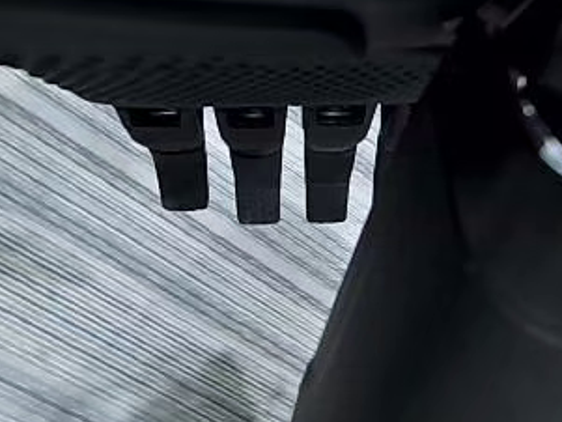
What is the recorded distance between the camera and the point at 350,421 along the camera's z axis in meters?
0.069

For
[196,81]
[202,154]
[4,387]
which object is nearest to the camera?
[196,81]

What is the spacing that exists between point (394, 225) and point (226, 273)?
504 mm

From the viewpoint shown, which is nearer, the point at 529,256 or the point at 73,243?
the point at 529,256

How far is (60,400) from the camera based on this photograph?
19.07 inches

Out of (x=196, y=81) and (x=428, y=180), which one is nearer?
(x=428, y=180)

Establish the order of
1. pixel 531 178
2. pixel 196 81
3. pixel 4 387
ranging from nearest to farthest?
pixel 531 178 < pixel 196 81 < pixel 4 387

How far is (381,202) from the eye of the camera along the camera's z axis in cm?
6.7

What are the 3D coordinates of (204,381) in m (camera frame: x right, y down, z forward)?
(-0.069, 0.156, 0.540)

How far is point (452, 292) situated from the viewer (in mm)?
55

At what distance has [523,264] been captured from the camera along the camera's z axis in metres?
0.050

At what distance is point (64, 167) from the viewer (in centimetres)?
51.4

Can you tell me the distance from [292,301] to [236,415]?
11.8cm

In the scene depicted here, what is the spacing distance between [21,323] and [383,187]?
0.478 metres

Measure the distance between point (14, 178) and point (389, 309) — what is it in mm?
494

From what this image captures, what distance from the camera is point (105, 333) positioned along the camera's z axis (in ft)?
1.669

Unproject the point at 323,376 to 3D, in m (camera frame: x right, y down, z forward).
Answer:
(0.006, 0.022, 0.077)

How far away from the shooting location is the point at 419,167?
60 mm

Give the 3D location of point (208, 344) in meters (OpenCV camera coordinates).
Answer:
(-0.067, 0.124, 0.545)

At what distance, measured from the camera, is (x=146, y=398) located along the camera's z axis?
516mm

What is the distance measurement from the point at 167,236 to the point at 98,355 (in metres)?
0.117

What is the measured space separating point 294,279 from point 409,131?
1.752 feet

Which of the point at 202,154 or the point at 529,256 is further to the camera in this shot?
the point at 202,154
